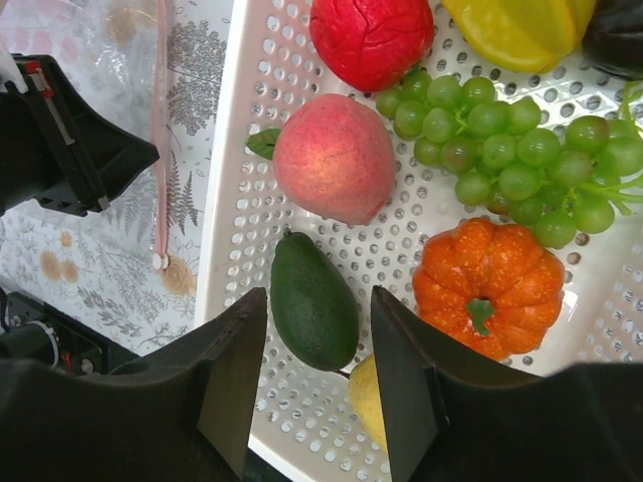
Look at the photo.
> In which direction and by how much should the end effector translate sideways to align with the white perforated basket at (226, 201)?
Around 5.6 cm left.
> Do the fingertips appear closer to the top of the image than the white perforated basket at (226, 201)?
No.
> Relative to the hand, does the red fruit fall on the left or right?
Right, no doubt.
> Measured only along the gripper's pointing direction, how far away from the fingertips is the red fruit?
The red fruit: 12.6 cm.
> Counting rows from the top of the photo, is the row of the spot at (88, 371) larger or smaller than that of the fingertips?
The row number is larger for the spot at (88, 371).
